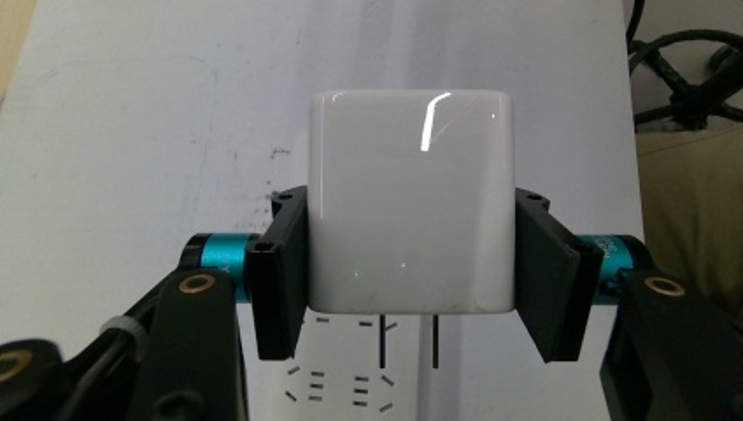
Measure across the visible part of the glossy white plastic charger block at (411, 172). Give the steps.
True size ≈ 4.6 cm
Endpoints: (411, 92), (411, 313)
Size in pixels = 313 - 92 = 221 px
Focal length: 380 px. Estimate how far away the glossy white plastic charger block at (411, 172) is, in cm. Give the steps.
Depth = focal length × true size / size in pixels = 380 × 4.6 / 221 = 7.9 cm
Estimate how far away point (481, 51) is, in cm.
27.4
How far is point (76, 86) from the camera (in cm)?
32.2
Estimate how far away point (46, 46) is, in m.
0.338
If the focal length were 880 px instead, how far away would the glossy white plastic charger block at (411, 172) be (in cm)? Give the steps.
Depth = focal length × true size / size in pixels = 880 × 4.6 / 221 = 18.3 cm
